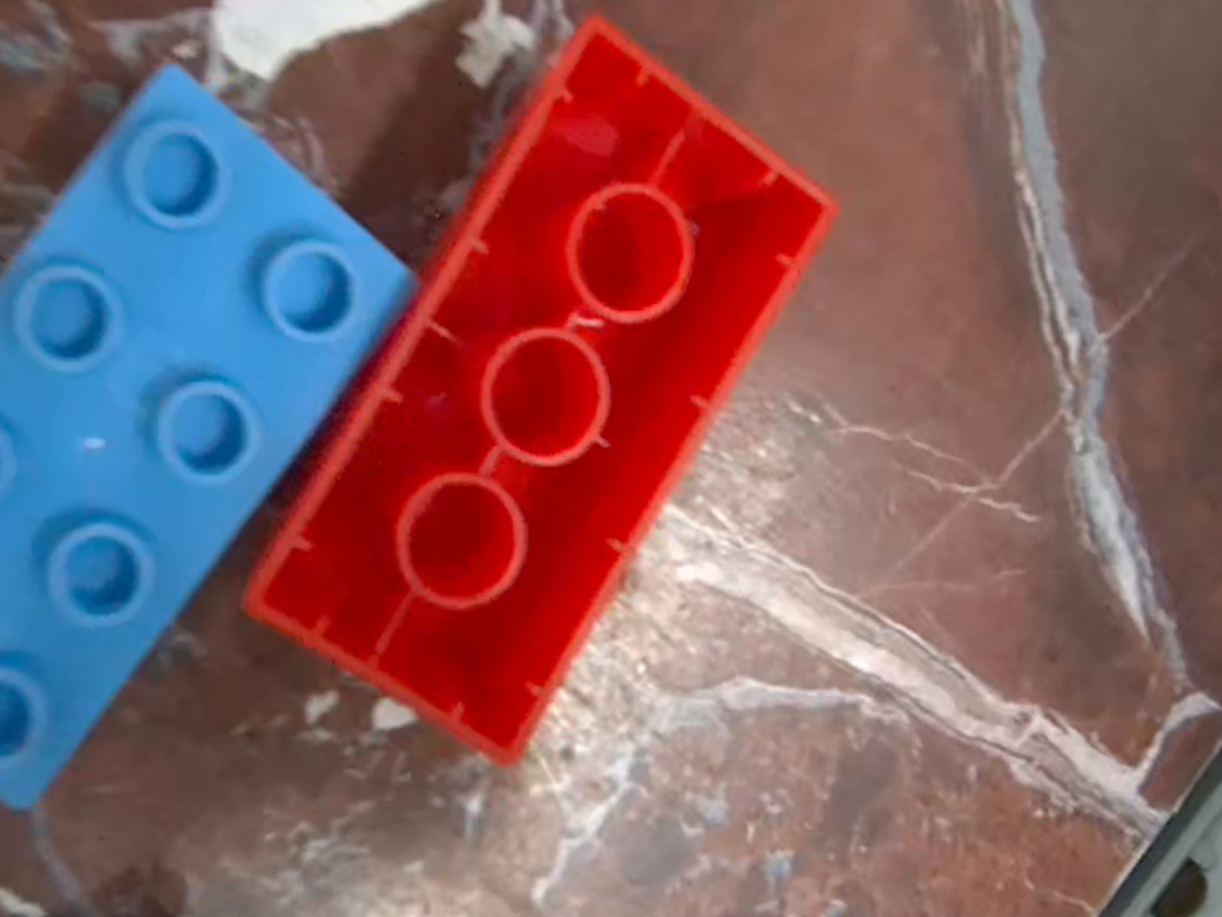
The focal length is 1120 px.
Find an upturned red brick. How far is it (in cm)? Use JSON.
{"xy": [540, 391], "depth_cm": 11.7}
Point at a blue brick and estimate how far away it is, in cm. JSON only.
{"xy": [83, 436], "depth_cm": 10.8}
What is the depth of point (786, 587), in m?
0.142
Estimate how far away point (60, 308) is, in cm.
10.6
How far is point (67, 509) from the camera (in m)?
0.109
